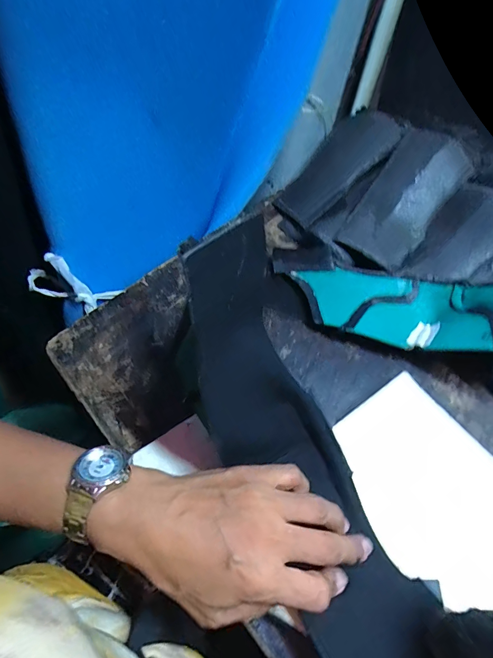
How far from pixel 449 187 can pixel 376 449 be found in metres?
0.30

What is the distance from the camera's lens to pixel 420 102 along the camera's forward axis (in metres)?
0.60

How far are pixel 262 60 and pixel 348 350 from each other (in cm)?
30.7

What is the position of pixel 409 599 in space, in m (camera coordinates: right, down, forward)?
(0.109, 0.180, 0.244)

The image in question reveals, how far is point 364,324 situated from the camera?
361 millimetres

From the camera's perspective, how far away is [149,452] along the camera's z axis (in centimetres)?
30.8

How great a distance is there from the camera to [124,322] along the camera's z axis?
405mm

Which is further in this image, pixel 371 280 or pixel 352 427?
pixel 371 280

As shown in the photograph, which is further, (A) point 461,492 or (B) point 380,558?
(A) point 461,492

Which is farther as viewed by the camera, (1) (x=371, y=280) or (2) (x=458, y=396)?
(1) (x=371, y=280)

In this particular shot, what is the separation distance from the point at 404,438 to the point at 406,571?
0.10 m

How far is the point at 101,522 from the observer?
0.21 m

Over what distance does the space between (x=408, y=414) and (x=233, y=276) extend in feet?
0.69

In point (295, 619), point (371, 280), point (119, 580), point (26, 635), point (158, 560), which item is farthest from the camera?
point (371, 280)

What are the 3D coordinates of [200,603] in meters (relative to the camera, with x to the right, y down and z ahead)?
(-0.026, 0.157, 0.209)

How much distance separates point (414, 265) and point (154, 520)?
34.9cm

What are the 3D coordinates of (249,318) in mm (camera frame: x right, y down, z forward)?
(2, -7, 242)

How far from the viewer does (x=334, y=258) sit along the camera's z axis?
40.3 centimetres

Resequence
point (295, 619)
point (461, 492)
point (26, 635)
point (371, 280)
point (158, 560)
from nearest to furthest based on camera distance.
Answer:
point (26, 635), point (158, 560), point (295, 619), point (461, 492), point (371, 280)

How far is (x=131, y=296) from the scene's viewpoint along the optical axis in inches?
16.72

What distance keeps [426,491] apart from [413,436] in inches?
1.70

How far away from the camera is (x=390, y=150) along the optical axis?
44.0 centimetres

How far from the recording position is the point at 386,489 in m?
0.29
